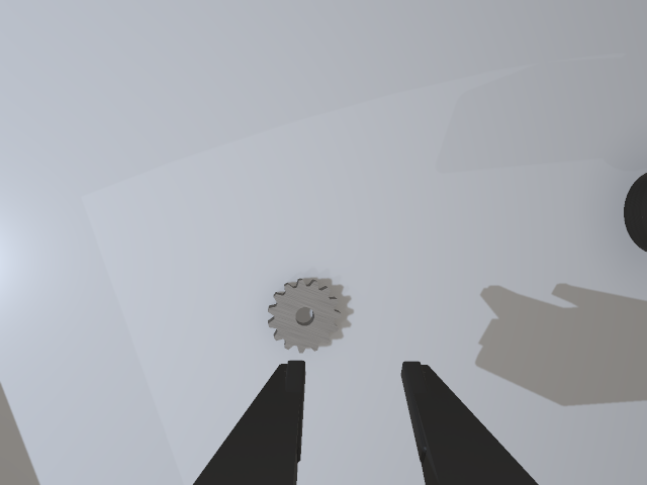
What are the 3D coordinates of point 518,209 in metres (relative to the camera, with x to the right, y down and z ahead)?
(0.133, -0.022, 0.248)

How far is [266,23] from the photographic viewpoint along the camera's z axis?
0.720 ft

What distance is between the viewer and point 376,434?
9.27 inches

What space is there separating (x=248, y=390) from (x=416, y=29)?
25.2 centimetres

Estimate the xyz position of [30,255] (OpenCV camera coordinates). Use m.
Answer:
(-0.163, 0.007, 0.203)

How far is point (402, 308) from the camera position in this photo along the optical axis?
236mm

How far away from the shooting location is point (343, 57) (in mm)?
227

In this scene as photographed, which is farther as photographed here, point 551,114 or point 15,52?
point 551,114

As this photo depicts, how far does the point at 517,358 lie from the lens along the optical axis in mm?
250

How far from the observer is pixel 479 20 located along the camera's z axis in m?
0.24

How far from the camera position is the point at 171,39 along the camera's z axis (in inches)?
8.32

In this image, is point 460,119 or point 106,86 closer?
point 106,86

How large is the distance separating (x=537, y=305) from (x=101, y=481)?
0.970 ft

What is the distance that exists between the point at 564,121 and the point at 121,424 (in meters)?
0.34

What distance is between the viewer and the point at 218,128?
0.22 meters

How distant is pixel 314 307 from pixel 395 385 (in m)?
0.08
